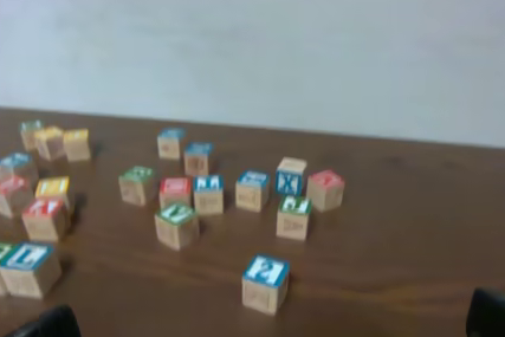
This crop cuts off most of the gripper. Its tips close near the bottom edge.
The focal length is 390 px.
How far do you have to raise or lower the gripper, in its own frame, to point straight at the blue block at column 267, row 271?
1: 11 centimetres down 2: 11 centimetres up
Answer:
1
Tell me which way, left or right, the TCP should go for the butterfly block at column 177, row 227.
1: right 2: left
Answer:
2
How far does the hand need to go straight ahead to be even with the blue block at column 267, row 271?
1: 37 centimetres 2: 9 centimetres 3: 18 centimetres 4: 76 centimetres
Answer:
3
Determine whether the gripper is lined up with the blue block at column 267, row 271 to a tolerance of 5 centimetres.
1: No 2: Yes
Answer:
1
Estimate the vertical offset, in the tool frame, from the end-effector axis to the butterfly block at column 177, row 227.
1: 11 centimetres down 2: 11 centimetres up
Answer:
1
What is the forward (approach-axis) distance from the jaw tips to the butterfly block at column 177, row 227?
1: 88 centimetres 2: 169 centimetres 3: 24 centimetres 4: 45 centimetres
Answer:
3
